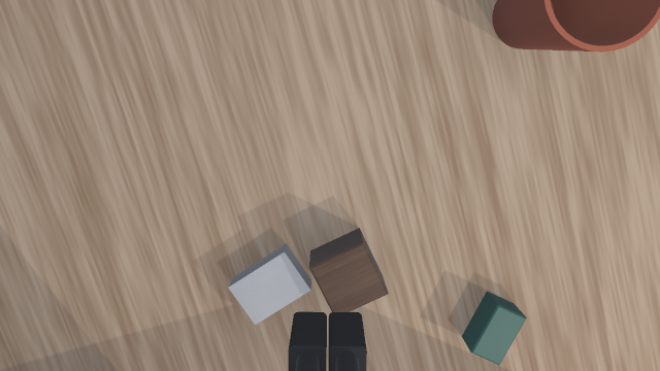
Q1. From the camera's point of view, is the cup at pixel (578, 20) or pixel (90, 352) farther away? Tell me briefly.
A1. Pixel (90, 352), I'd say.

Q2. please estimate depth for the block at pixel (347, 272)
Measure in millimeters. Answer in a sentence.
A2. I'd say 370 millimetres.

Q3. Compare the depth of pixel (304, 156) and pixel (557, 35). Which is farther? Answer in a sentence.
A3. Pixel (304, 156) lies farther out.

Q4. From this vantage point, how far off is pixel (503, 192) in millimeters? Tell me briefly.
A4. Approximately 404 millimetres.

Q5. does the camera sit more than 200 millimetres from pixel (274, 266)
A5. Yes

